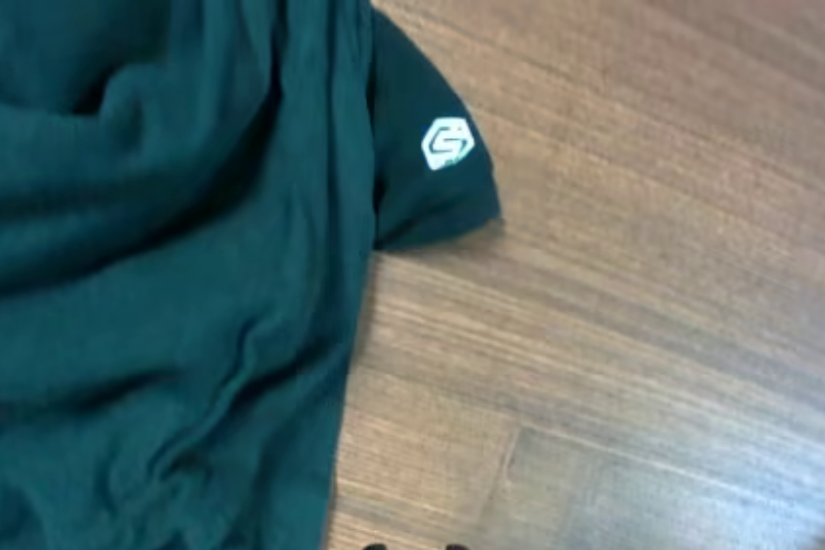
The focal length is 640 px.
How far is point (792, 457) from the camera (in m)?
0.263
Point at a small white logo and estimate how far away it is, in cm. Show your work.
Pixel: (449, 143)
Edges: (424, 149), (470, 132)
Apparent size = √((470 − 424)² + (149 − 132)²) = 49 px
True size ≈ 1.7 cm
Depth = focal length × true size ÷ apparent size = 640 × 1.7 ÷ 49 = 22.2 cm
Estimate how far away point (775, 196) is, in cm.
27.1
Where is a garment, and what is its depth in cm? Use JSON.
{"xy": [112, 176], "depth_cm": 14.5}
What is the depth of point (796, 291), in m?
0.270
